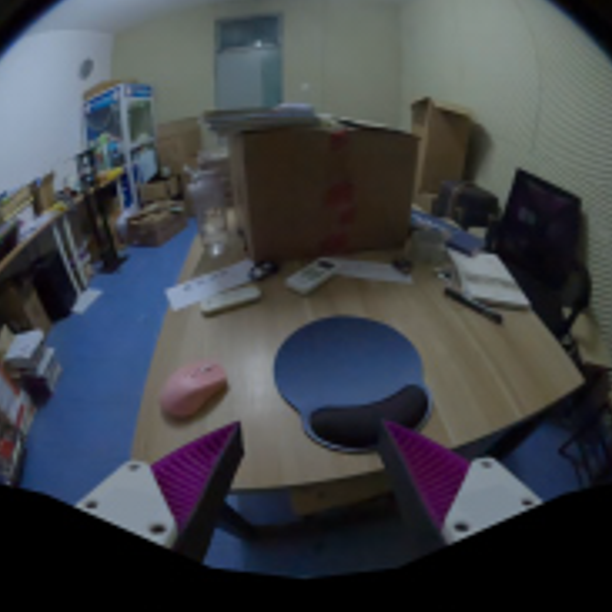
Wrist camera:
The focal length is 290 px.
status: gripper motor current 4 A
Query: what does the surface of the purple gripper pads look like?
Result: it's covered in thin ridges or lines.
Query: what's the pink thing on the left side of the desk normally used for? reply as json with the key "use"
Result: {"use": "moving the cursor and clicking on a computer"}
Query: Who is nearer to the camera, the book seen at <489, 279> or the dark screen seen at <543, 222>?
Result: book
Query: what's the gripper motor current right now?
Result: 4 A
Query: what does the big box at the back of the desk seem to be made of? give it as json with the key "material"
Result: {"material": "cardboard"}
